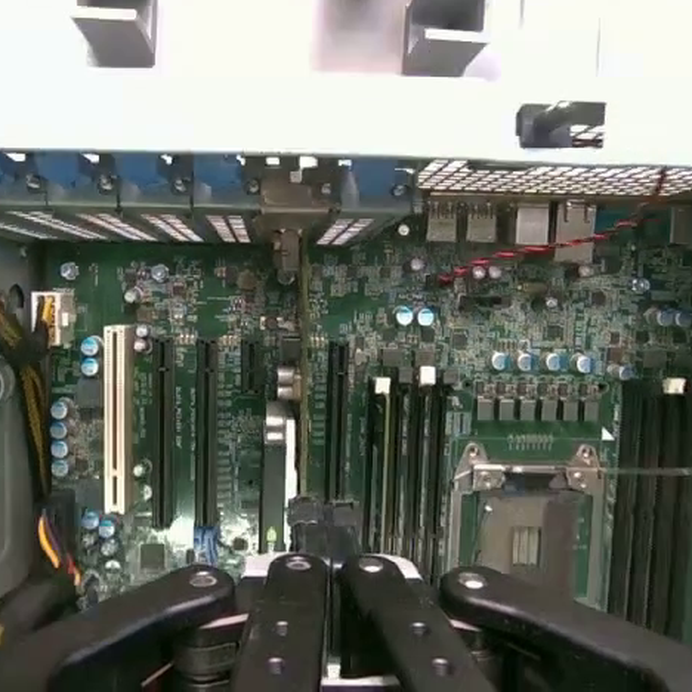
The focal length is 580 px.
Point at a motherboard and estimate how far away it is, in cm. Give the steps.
Position in the image: (401, 377)
Edge pixels: (52, 400), (621, 405)
Apparent size = sqrt((621 - 52)**2 + (405 - 400)**2) = 569 px
Real size ~ 27.4 cm
Depth = focal length * real size / apparent size = 580 * 27.4 / 569 = 27.9 cm
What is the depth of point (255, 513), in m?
0.28
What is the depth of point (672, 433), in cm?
28.3
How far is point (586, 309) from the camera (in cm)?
27.9
